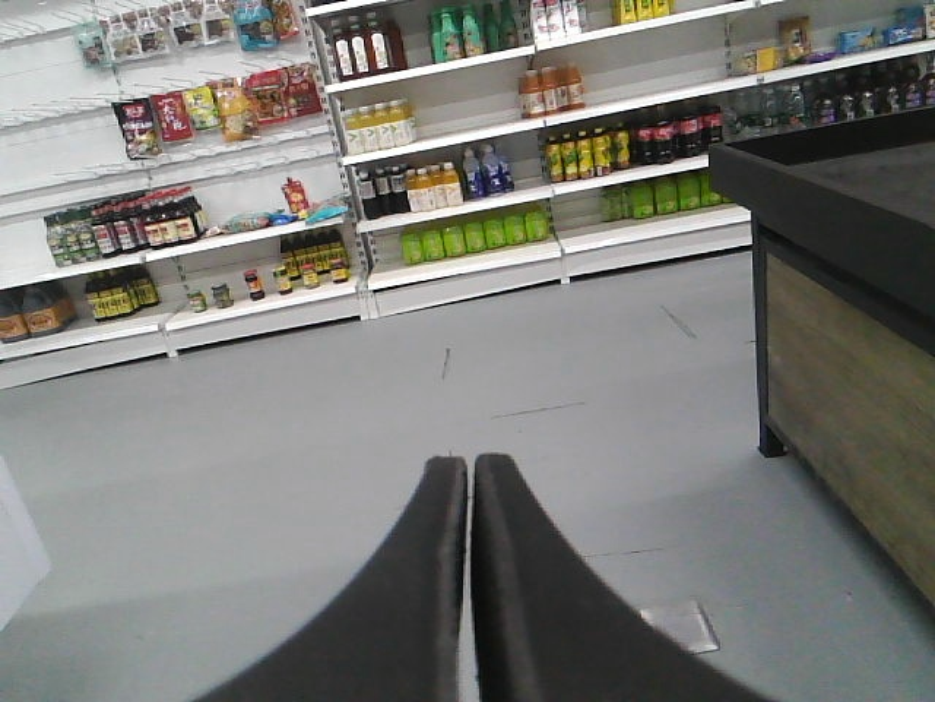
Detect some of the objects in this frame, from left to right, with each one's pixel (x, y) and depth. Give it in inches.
1. red snack bag: [170, 108]; 128.1 in
2. small jar: [197, 303]; 131.1 in
3. small jar: [221, 296]; 128.9 in
4. white store shelf: [224, 240]; 124.6 in
5. small jar: [256, 291]; 129.6 in
6. red snack bag: [268, 89]; 127.7 in
7. red snack bag: [303, 100]; 128.9 in
8. white store shelf: [392, 274]; 130.8 in
9. green bottle: [491, 27]; 122.4 in
10. green bottle: [509, 34]; 124.8 in
11. white store shelf: [526, 192]; 125.9 in
12. white store shelf: [529, 125]; 121.4 in
13. orange bottle: [531, 92]; 122.9 in
14. orange bottle: [550, 82]; 123.0 in
15. orange bottle: [574, 85]; 123.2 in
16. white store shelf: [637, 173]; 123.5 in
17. green bottle: [642, 202]; 130.7 in
18. black checkout counter: [843, 215]; 41.0 in

